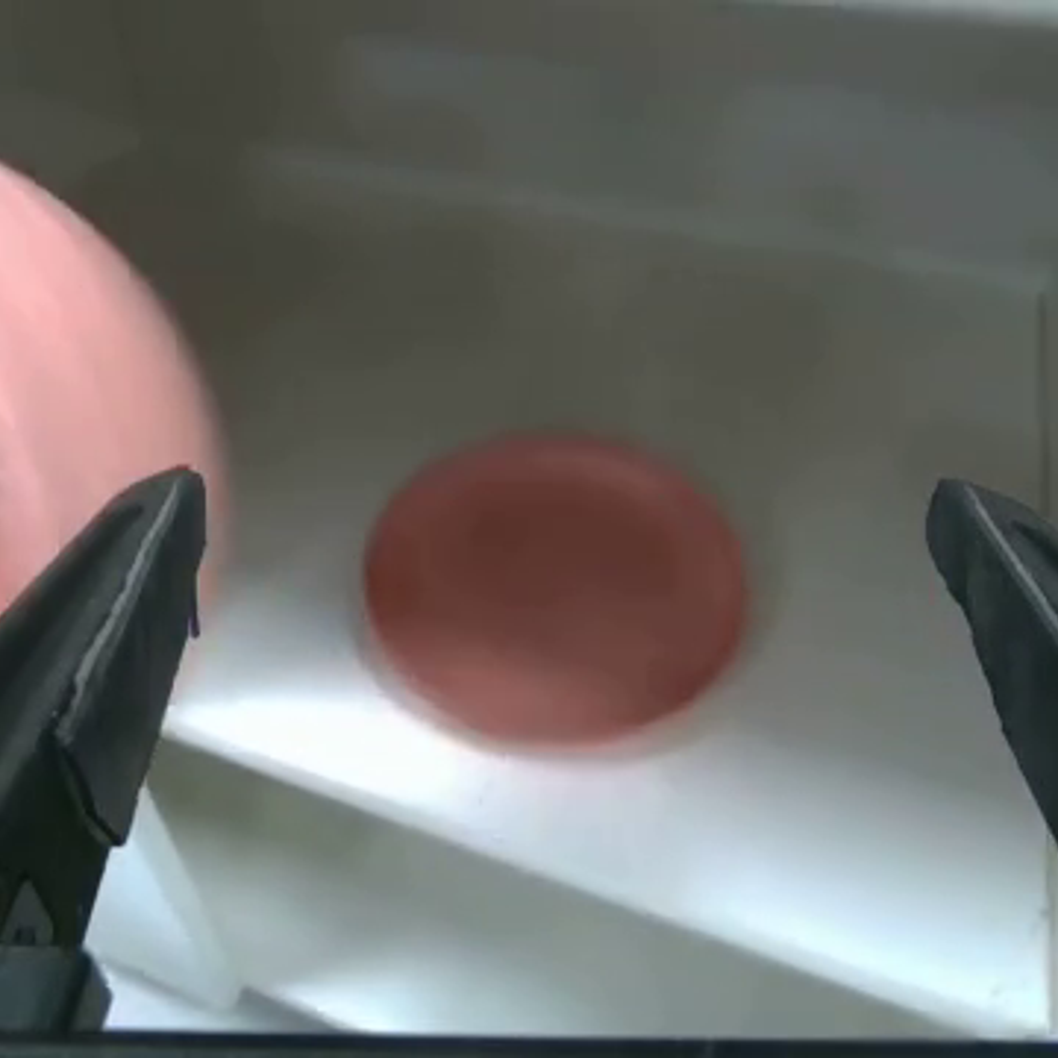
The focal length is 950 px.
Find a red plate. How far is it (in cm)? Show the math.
Position in the image: (553, 571)
Edge pixels: (365, 589), (745, 589)
Apparent span = 745 - 365 = 380 px
Real span ~ 16.9 cm
Depth = focal length * real span / apparent span = 950 * 16.9 / 380 = 42.2 cm
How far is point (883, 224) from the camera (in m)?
0.628
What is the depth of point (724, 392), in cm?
58.7
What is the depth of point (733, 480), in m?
0.523
